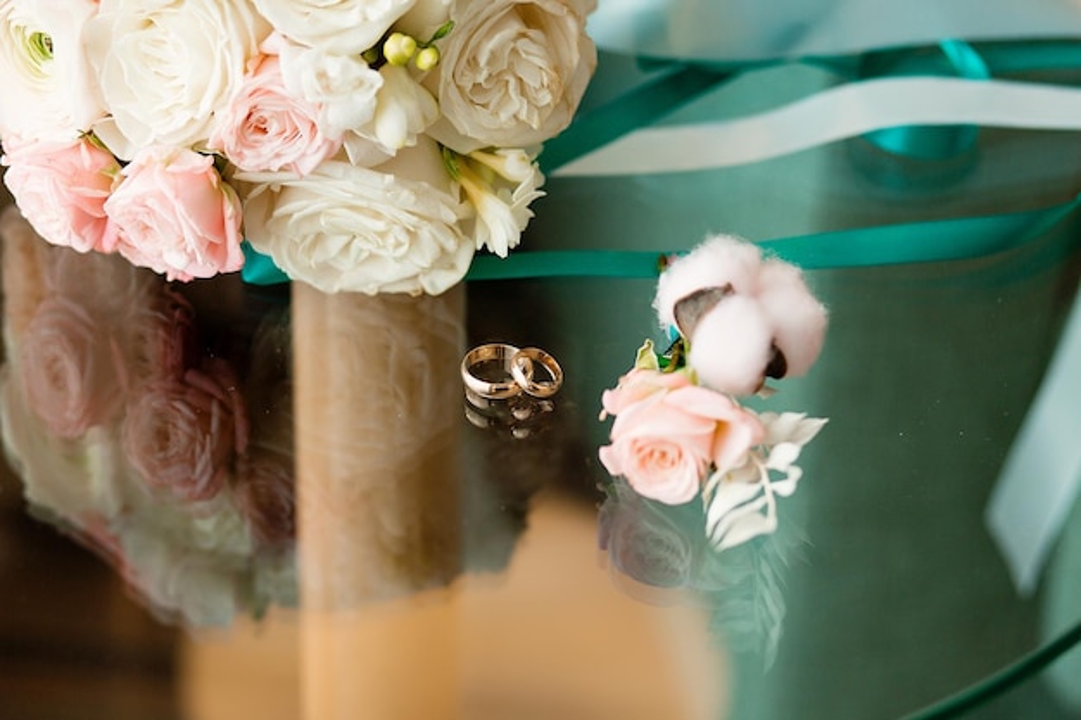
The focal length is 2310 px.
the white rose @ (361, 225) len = 0.076 m
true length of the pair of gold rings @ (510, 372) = 0.034 m
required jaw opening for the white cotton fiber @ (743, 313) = 0.053 m
